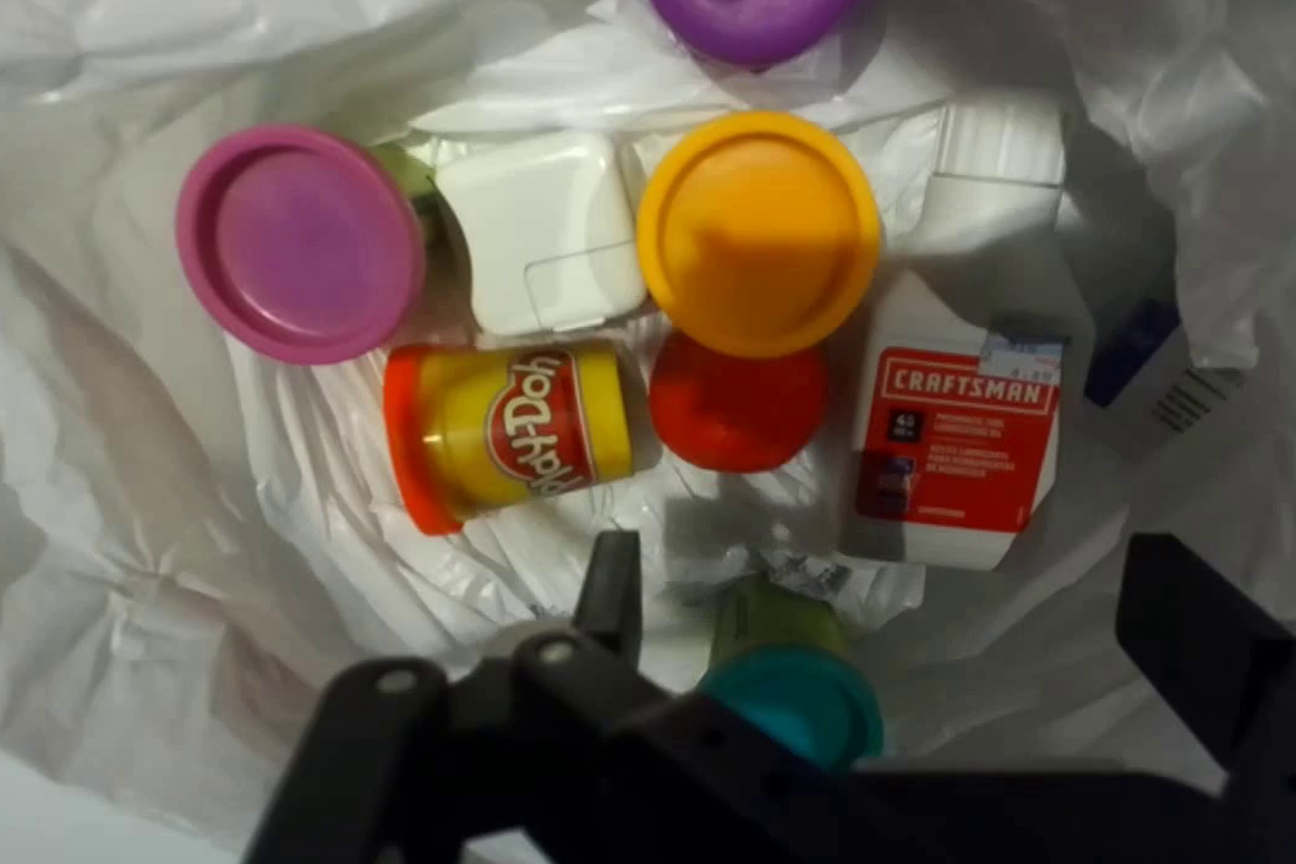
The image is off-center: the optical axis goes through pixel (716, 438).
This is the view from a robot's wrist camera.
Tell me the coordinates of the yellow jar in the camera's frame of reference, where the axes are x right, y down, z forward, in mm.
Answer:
(-42, -4, 217)
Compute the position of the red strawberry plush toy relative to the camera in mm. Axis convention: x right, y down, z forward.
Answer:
(6, -6, 217)
